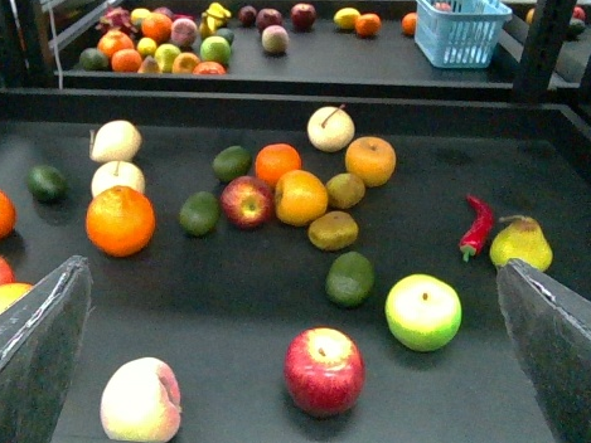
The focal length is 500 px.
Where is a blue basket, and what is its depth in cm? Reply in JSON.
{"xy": [458, 38], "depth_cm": 133.4}
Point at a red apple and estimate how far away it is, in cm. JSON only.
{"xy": [323, 366], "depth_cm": 48.8}
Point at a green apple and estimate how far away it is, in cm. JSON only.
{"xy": [424, 308], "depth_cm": 55.9}
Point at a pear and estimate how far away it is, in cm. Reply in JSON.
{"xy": [522, 241], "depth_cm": 64.9}
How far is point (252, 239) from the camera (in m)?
0.75
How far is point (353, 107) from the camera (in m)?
1.01
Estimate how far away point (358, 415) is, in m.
0.51
